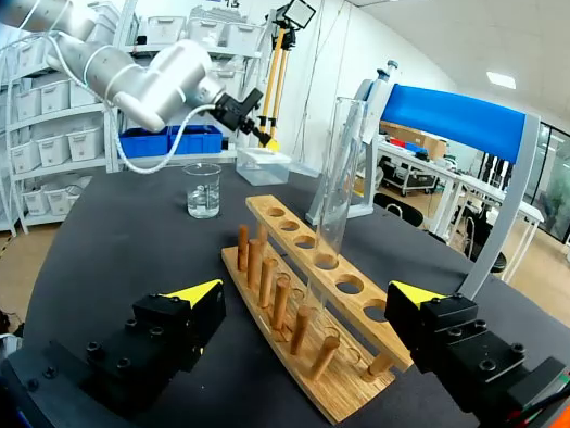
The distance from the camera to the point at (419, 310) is 0.07 m.
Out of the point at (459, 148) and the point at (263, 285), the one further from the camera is the point at (459, 148).
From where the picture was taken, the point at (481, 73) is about 2.49 m away.
